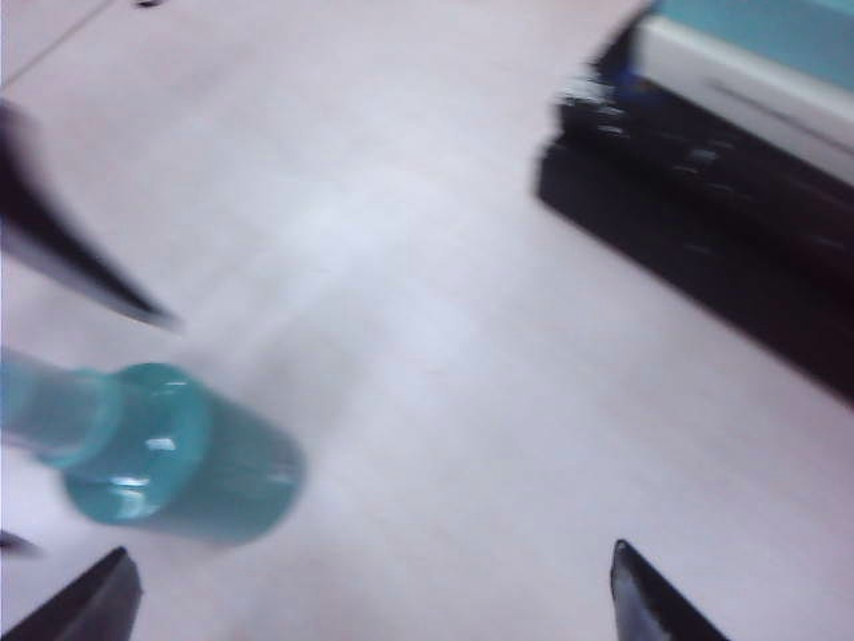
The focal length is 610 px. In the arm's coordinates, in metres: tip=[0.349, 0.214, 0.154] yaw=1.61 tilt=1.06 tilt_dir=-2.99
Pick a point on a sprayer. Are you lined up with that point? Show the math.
Sprayer: pixel (180, 461)
Where the gripper would land, going straight down: (483, 605)
Error right in the image: about -0.076 m
Error up in the image: about 0.032 m
Image right, in the arm's axes = (cos(yaw), sin(yaw)) = (cos(1.61), sin(1.61)) = (-0.039, 0.999)
Image up, in the arm's axes = (-sin(yaw), cos(yaw)) = (-0.999, -0.039)
Move = error right * image right + error up * image up = -0.076 * (-0.039, 0.999) + 0.032 * (-0.999, -0.039) = (-0.029, -0.077) m
Target = tip + move = (0.349, 0.214) + (-0.029, -0.077) = (0.320, 0.137) m
Length of the move = sqrt((-0.029)^2 + (-0.077)^2) = 0.082 m
Lined up (within 0.02 m)? 0.082 >= 0.02, so no
